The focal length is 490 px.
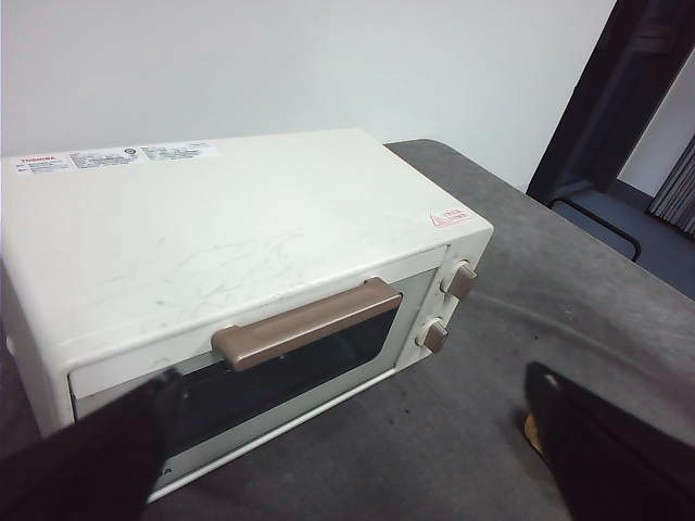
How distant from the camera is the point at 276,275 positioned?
323 mm

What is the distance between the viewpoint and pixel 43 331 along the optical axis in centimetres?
25.0

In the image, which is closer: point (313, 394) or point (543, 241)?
point (313, 394)

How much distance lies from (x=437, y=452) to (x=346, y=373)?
4.96 inches

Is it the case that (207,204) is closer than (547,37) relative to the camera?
Yes

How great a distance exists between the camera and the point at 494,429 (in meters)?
0.53

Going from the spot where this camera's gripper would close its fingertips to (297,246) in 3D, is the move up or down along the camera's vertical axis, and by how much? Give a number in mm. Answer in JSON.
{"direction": "up", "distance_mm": 40}

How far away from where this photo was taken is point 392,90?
100.5cm

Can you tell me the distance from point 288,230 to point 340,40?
580 millimetres

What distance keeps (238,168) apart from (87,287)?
0.592 feet

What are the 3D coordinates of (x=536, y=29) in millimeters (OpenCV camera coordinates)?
(442, -565, 1210)

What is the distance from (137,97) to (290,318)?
0.49 meters

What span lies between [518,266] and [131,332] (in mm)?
673

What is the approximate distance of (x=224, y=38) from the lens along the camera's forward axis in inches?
26.91

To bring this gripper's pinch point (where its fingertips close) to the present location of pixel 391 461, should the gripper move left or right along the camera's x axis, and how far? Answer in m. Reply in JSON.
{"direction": "right", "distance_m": 0.033}

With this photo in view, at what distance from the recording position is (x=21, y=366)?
1.251 ft

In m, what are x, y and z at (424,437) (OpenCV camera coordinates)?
(0.069, 0.179, 0.499)

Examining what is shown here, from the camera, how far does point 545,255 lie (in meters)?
0.86

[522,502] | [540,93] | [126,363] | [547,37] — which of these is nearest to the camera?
[126,363]

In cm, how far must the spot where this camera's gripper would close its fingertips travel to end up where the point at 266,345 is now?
17.6

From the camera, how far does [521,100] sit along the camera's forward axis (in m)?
1.37

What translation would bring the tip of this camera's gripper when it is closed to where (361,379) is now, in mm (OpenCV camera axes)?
(4, 87, 361)

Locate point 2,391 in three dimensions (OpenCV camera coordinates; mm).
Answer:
(-306, 113, 428)

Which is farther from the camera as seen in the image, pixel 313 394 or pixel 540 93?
pixel 540 93

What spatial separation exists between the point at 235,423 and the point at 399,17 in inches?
30.72

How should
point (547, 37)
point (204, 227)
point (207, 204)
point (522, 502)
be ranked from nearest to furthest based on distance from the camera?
point (204, 227) → point (207, 204) → point (522, 502) → point (547, 37)

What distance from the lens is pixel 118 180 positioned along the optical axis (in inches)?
14.47
